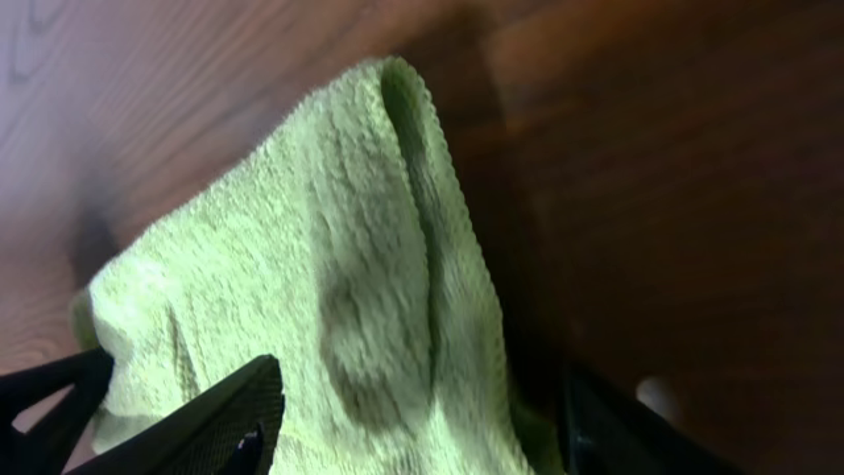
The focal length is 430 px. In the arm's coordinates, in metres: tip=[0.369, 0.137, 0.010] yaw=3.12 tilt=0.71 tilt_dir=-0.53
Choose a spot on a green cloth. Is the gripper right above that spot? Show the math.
Green cloth: pixel (311, 265)
Spot straight below the gripper: (440, 378)
Offset right in the image ≈ -0.043 m
Offset up in the image ≈ 0.022 m
Image right, in the arm's axes = (cos(yaw), sin(yaw)) = (cos(3.12), sin(3.12)) = (-1.000, 0.022)
Image up, in the arm's axes = (-sin(yaw), cos(yaw)) = (-0.022, -1.000)
Move = offset right * image right + offset up * image up = -0.043 * (-1.000, 0.022) + 0.022 * (-0.022, -1.000) = (0.043, -0.023) m
Goal = tip + move = (0.369, 0.137) + (0.043, -0.023) = (0.412, 0.114) m
Distance to move = sqrt(0.043^2 + (-0.023)^2) = 0.049 m
Lined up (within 0.02 m)? 0.049 >= 0.02, so no
